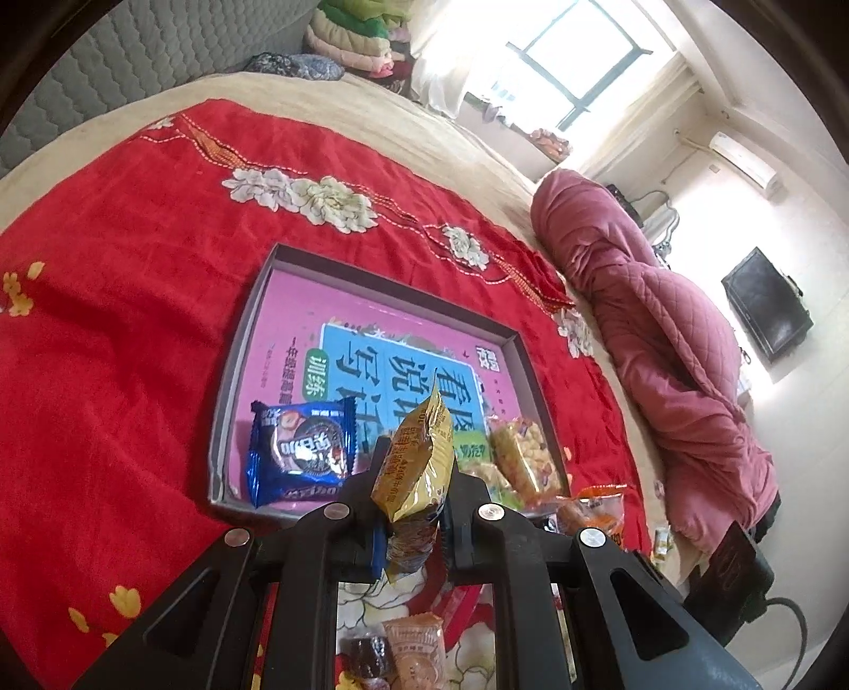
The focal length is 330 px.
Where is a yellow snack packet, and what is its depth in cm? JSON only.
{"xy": [411, 485], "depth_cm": 7.7}
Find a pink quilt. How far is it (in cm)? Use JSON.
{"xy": [673, 348], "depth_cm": 60.1}
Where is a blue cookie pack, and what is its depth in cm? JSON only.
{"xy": [302, 451], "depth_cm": 18.0}
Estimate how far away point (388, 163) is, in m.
0.53
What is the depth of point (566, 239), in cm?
71.7
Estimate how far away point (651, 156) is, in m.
2.06
